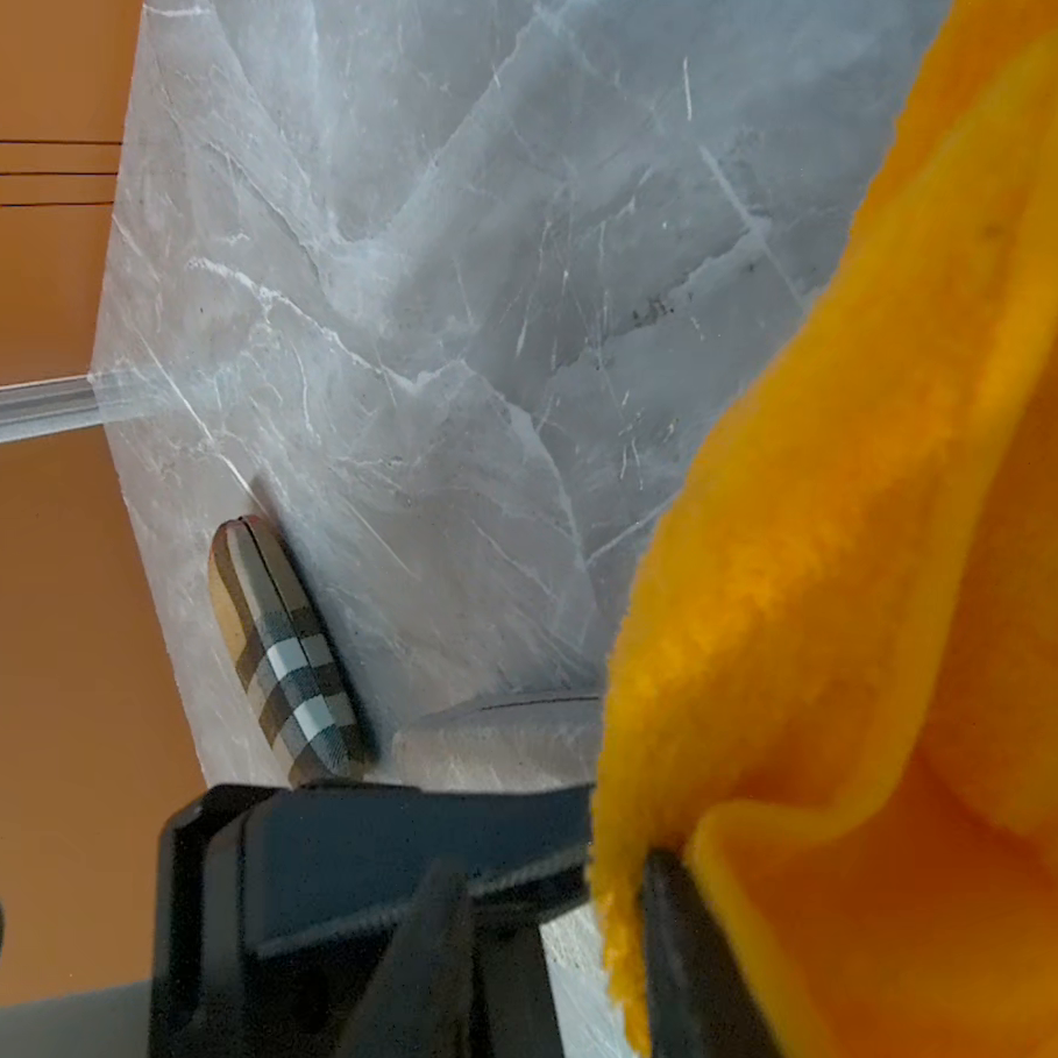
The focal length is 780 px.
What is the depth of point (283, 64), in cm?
32.3
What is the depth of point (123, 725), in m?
0.826
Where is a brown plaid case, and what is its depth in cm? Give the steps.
Pixel: (272, 630)
Endpoints: (237, 673), (325, 634)
Apparent span = √((325 − 237)² + (673 − 634)²) = 96 px
True span ≈ 5.3 cm
Distance = focal length × true span ÷ apparent span = 780 × 5.3 ÷ 96 = 43.1 cm
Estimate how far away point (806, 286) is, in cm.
15.8
